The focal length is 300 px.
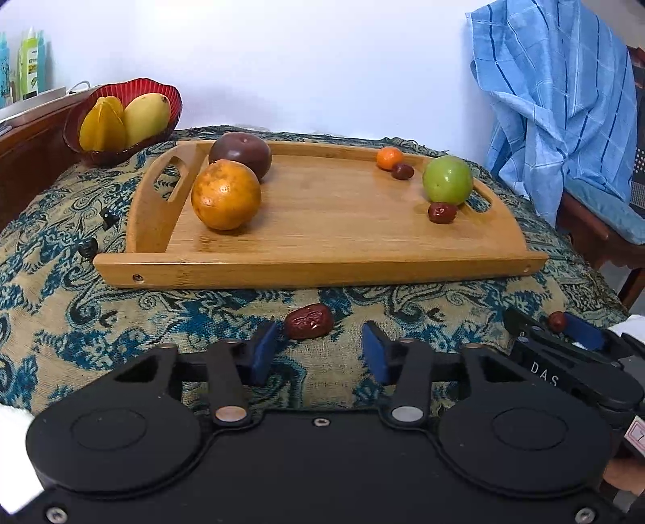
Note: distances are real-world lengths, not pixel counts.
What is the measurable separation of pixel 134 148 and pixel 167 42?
1.129 feet

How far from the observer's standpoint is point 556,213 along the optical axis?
520 mm

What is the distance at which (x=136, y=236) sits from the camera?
175 mm

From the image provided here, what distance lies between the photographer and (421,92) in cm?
63.4

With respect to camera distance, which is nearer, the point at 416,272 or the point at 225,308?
the point at 225,308

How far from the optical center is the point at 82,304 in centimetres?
15.8

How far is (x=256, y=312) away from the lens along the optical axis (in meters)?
0.182

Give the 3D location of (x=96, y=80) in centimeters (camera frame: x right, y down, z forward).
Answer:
(-53.8, -41.7, 47.7)

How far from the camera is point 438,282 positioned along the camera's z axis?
22.3cm

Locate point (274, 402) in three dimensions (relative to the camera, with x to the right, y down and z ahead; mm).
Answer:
(-24, 76, 139)

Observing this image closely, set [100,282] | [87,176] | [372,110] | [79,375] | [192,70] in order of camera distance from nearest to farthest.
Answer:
[79,375]
[100,282]
[87,176]
[192,70]
[372,110]

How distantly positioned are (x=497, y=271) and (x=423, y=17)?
0.649m

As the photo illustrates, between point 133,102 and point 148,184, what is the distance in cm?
25.7

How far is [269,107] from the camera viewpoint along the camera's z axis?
0.614 metres

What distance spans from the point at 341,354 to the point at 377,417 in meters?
0.107

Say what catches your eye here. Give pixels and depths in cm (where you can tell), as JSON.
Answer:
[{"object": "green apple", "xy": [448, 179], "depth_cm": 29.6}, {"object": "red bowl", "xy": [149, 86], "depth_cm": 43.9}, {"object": "wooden tray", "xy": [323, 274], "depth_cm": 19.3}, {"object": "dark purple fruit", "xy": [241, 153]}, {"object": "loose red date", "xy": [309, 320], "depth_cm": 16.6}]

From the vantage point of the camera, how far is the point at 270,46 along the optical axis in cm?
53.3

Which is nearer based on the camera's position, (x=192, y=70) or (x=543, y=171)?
(x=543, y=171)
